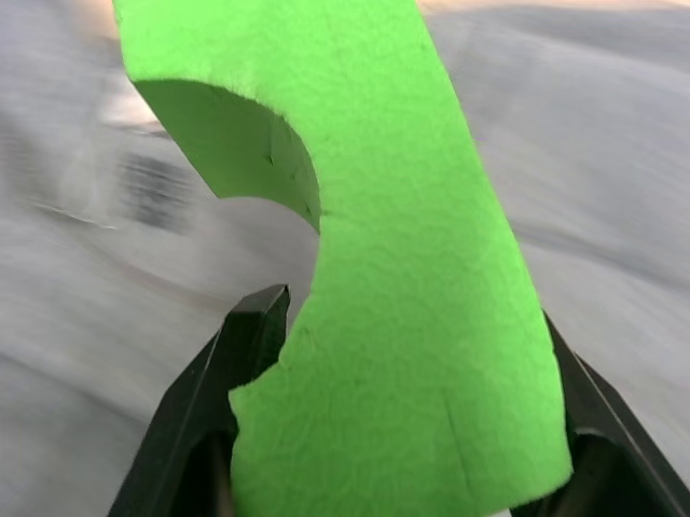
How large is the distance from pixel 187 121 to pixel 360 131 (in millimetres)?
37

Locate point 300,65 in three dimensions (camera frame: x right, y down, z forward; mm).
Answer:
(-6, -28, 61)

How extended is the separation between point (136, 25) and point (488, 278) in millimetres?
66

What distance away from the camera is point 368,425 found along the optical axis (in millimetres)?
54

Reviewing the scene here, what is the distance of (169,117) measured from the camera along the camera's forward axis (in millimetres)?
79

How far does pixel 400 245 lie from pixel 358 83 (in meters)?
0.02

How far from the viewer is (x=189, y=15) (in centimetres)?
6.5

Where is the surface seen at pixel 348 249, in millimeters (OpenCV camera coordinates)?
(1, -1, 58)

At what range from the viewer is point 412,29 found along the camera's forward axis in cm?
6.3

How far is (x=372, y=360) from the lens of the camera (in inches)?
2.17

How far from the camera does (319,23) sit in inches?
2.45

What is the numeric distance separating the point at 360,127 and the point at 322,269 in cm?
2.0

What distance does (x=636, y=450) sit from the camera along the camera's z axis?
56mm

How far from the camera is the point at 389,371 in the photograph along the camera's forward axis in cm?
5.5

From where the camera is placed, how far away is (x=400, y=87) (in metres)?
0.06

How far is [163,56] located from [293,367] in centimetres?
5.1

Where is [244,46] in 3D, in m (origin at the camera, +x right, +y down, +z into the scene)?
(-0.014, -0.032, 0.064)
